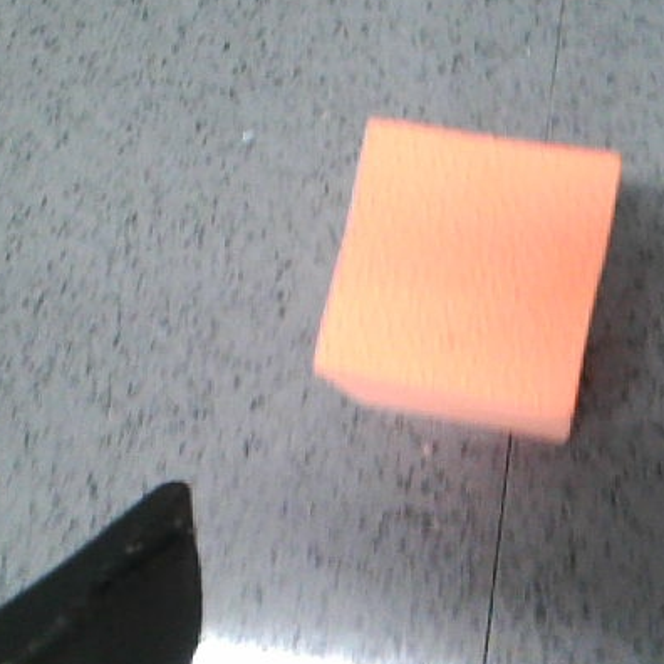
The orange cube — how much sideways and how much up or down to line up? Report lengths in cm.
right by 0.6 / up by 1.4
Along the approach direction, how far is the orange cube past the fingertips? Report lengths in cm.
7.9
